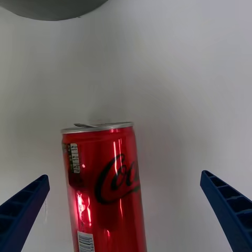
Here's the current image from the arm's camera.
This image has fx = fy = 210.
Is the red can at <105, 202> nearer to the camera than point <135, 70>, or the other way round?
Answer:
The red can at <105, 202>.
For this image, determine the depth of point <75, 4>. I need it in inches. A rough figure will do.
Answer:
6 in, roughly.
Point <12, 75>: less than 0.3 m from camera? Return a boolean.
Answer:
true
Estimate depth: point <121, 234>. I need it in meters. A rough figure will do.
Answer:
I'd say 0.13 m.
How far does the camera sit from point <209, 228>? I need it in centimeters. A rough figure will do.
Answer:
Somewhere near 18 cm.
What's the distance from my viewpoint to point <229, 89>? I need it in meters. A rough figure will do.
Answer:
Its depth is about 0.18 m.
